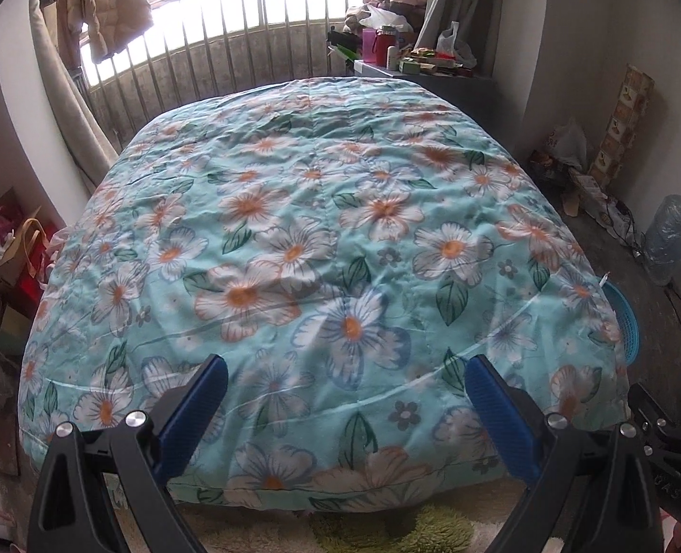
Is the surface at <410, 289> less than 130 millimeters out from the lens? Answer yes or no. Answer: No.
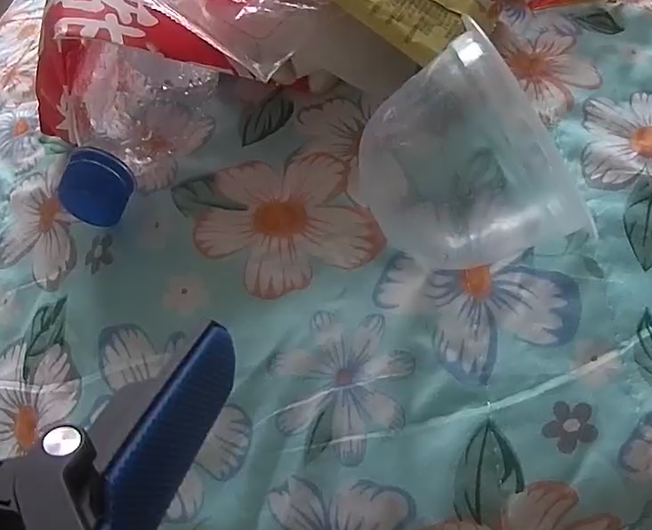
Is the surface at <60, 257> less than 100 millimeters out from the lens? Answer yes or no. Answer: No.
